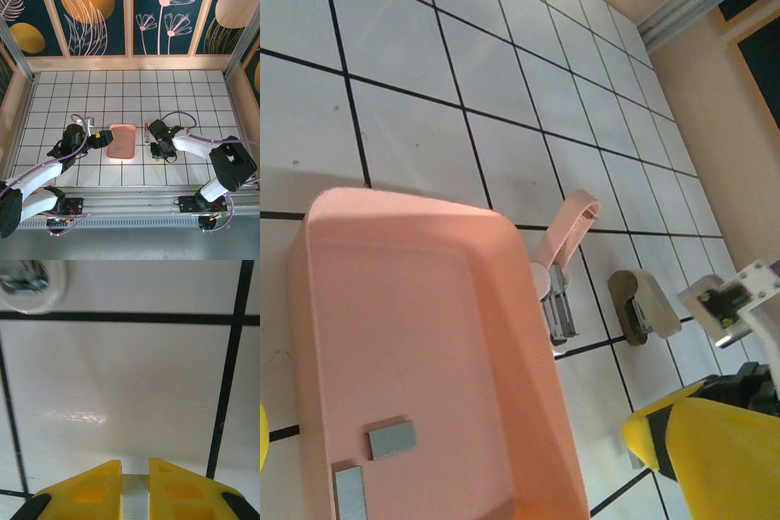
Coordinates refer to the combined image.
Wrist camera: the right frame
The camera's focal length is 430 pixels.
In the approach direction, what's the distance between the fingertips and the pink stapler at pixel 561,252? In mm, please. 201 mm or so.
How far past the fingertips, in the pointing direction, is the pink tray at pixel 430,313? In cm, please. It's 13.9 cm.
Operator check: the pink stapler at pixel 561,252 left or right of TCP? From what I can see, right.
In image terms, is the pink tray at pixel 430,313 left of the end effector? Yes.
